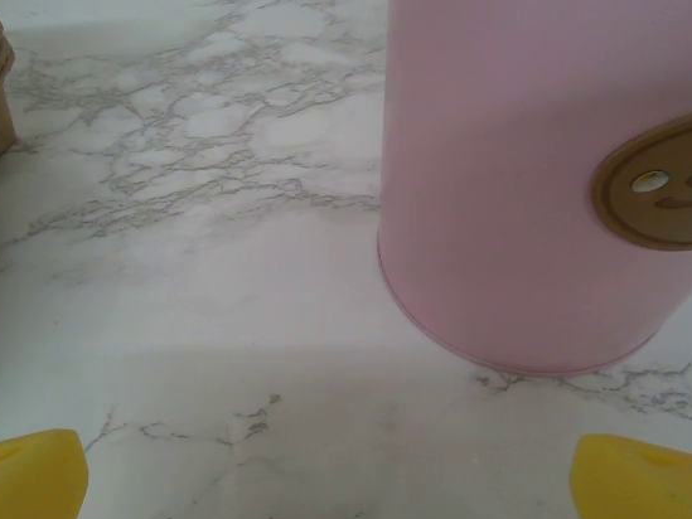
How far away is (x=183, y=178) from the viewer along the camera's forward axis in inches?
8.73

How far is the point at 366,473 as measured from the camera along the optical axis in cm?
14.3

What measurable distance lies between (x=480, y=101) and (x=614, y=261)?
0.047m

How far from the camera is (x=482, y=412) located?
15.3cm

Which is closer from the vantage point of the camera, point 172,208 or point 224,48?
point 172,208

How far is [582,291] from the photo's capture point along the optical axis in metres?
0.121

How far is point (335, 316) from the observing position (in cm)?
17.5

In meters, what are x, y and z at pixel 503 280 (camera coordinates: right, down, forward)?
(0.040, 0.005, 0.128)

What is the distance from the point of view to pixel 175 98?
0.259 meters

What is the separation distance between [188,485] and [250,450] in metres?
0.020

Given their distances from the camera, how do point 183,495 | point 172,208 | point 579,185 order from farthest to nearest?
point 172,208 > point 183,495 > point 579,185

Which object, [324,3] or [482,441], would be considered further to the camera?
[324,3]

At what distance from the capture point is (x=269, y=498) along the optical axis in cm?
13.9

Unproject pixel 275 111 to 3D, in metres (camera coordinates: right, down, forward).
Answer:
(-0.036, -0.074, 0.249)

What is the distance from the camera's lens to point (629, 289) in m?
0.118

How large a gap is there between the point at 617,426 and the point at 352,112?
0.570 feet

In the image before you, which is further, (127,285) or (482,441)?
(127,285)

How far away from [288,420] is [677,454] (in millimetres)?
103

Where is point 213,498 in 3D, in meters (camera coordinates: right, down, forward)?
(-0.038, 0.069, 0.140)

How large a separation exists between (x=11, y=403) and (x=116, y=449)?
4.3 cm

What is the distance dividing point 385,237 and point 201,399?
83 millimetres

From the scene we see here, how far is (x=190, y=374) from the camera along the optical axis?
0.536ft

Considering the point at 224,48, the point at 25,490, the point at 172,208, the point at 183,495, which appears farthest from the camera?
the point at 224,48
